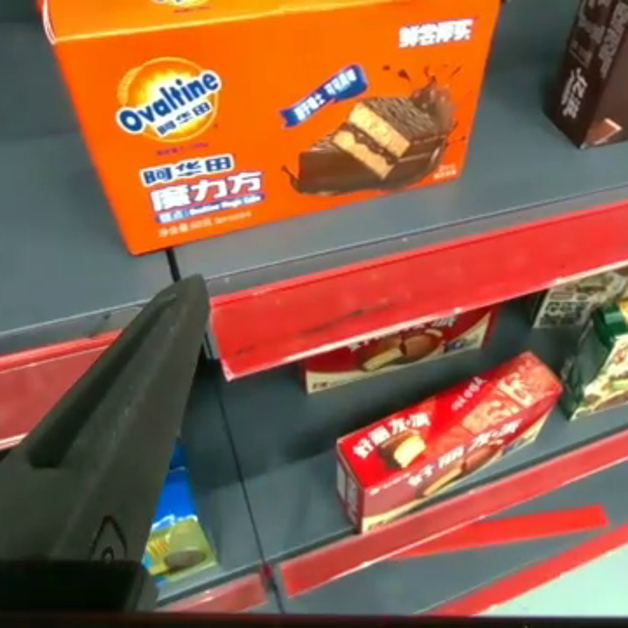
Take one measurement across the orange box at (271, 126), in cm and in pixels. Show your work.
Actual span ≈ 16.8 cm
Edges: (81, 126), (471, 126)
Span in pixels = 471 - 81 = 390 px
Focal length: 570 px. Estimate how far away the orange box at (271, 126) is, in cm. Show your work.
Distance from the camera = focal length × actual span / span in pixels = 570 × 16.8 / 390 = 24.6 cm
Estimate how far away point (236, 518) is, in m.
0.57
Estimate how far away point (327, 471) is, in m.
0.60
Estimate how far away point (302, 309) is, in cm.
26.3
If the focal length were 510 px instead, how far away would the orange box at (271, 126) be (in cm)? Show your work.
Distance from the camera = focal length × actual span / span in pixels = 510 × 16.8 / 390 = 22.0 cm
